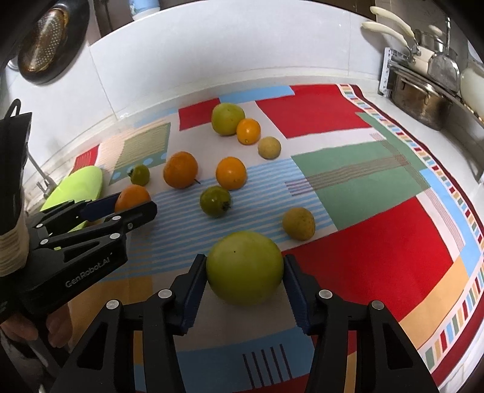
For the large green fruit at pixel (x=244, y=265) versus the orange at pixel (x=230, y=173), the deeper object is the orange.
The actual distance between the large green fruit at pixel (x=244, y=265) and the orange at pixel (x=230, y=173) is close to 4.2 in.
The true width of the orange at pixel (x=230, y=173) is 1.2 in.
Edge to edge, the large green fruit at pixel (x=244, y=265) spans 1.7 in.
